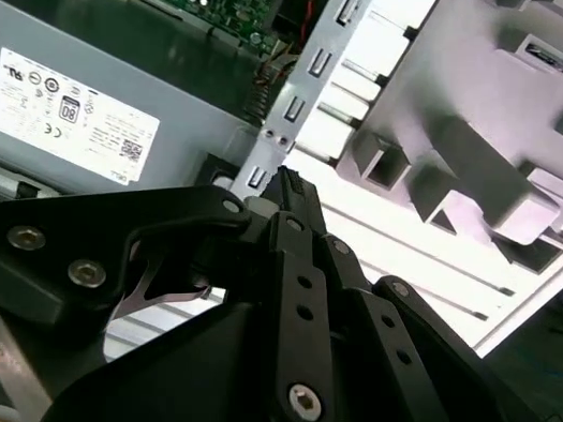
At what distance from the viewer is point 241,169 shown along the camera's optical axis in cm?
20.2

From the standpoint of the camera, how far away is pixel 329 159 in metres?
0.383

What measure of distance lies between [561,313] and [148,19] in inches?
58.37

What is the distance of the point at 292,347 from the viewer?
0.244 ft

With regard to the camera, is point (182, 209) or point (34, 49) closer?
point (182, 209)

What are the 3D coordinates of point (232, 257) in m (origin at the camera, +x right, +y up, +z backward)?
(-0.013, -0.013, -0.115)

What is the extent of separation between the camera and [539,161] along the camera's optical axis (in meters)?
0.374

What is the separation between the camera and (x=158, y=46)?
0.774 ft

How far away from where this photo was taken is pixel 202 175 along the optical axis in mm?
208

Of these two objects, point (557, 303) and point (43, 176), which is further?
point (557, 303)

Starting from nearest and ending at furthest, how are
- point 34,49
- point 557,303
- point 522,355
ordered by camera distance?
point 34,49
point 557,303
point 522,355

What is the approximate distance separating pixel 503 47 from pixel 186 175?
26.1 centimetres

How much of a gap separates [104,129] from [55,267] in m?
0.151

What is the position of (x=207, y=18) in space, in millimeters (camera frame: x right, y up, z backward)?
(-55, 142, -313)

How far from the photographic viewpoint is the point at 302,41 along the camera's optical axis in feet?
0.604

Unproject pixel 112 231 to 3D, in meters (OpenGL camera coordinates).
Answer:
(-0.035, -0.004, -0.087)

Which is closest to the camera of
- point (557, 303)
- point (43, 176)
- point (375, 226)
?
point (43, 176)

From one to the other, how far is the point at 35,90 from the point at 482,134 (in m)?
0.328

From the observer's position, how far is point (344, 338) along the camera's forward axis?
0.321ft

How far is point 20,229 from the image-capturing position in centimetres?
7.6

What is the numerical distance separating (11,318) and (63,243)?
16mm

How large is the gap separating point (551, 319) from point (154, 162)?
171.9 centimetres

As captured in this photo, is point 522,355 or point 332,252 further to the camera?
point 522,355
